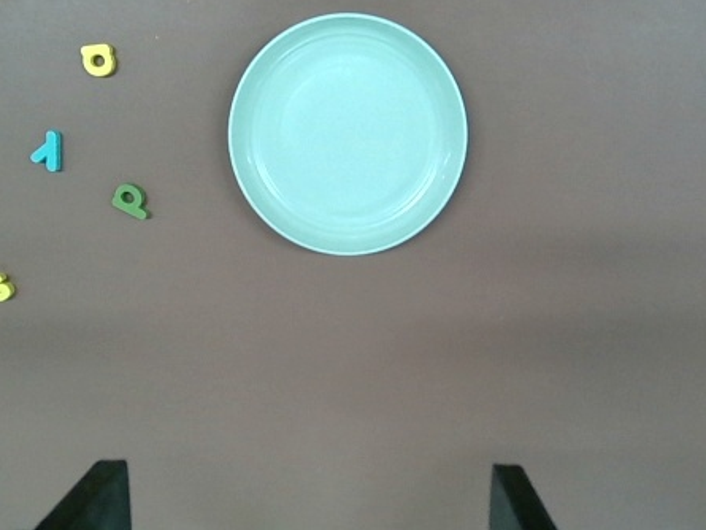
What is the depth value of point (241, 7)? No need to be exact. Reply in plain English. The z-distance from the camera to point (241, 7) is 0.50 metres.
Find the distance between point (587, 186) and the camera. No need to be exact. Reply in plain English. The z-distance from the camera to point (587, 186) is 0.55 metres.
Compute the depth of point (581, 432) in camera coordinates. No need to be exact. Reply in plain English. Seen from the camera, point (581, 432) lies at a depth of 0.62 metres.
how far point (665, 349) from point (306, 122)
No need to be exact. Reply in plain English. Measured in 3D, the distance from point (665, 349) to point (306, 122) is 0.40 metres.
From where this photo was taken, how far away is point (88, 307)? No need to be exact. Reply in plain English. Measured from the camera, point (88, 307) is 0.58 metres away.
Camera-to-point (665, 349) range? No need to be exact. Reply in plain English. From the viewpoint of this photo, point (665, 349) is 0.59 metres away.
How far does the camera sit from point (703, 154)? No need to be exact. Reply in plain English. From where the picture was taken, point (703, 154) is about 0.54 metres away.
